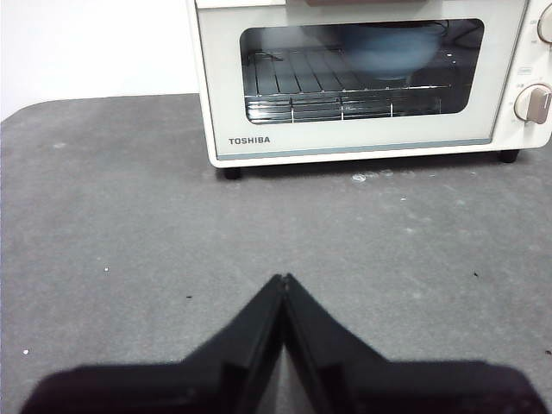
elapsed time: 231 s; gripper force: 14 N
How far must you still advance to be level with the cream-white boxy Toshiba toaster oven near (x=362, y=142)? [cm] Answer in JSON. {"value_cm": 30.1}
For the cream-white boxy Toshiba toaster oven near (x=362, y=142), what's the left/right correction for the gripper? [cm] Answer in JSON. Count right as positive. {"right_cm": 8.2}
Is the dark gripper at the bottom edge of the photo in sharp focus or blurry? The dark gripper at the bottom edge is blurry.
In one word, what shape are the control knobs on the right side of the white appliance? Round
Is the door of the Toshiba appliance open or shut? The door of the Toshiba appliance is shut.
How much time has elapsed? The elapsed time is 231 s.
